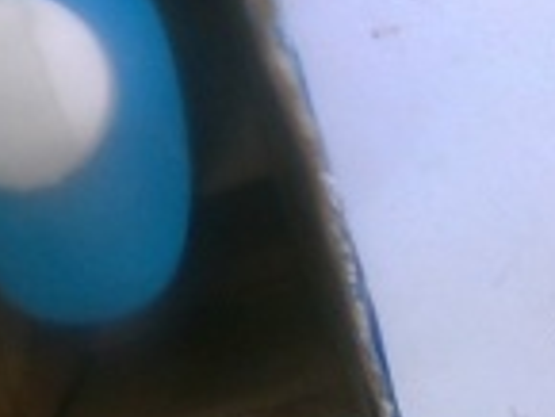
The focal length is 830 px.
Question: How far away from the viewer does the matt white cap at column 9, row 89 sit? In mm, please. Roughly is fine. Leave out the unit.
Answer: 126

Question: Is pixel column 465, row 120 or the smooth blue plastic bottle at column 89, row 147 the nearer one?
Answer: smooth blue plastic bottle at column 89, row 147

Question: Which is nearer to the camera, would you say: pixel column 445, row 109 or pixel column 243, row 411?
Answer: pixel column 243, row 411

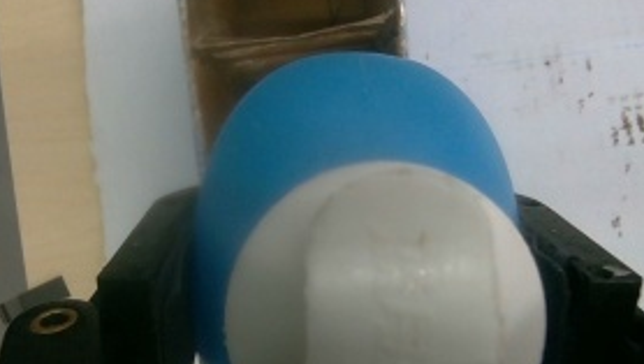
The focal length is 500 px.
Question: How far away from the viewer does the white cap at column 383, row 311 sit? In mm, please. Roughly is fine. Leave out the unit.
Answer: 58

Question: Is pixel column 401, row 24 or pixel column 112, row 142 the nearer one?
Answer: pixel column 401, row 24

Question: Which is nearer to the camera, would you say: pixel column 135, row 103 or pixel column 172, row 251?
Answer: pixel column 172, row 251

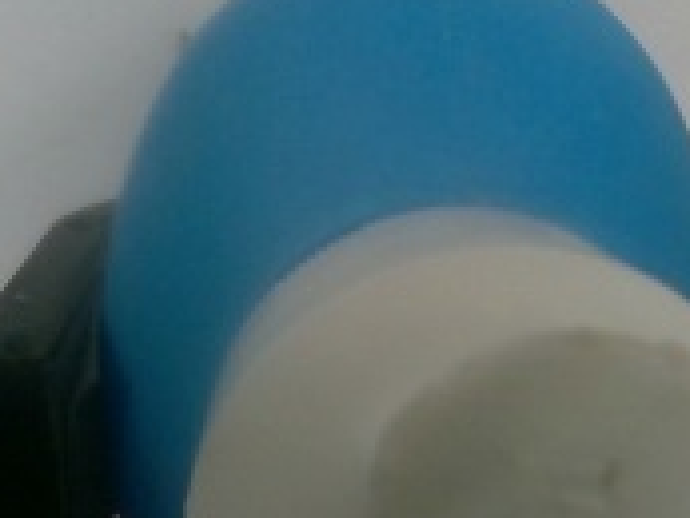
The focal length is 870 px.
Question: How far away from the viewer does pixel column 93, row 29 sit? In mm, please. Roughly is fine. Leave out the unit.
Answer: 255

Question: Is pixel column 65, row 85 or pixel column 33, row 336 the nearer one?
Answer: pixel column 33, row 336

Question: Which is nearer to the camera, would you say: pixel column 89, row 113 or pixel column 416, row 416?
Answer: pixel column 416, row 416

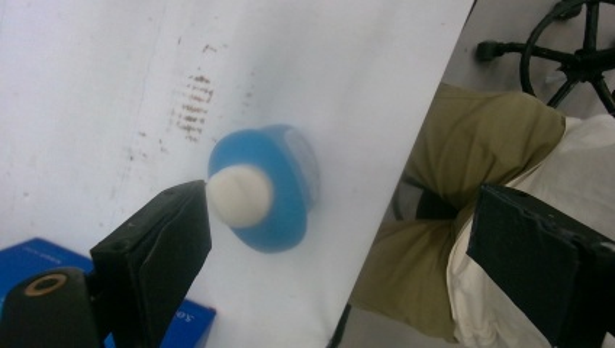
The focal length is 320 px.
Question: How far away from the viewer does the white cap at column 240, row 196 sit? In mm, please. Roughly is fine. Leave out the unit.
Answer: 156

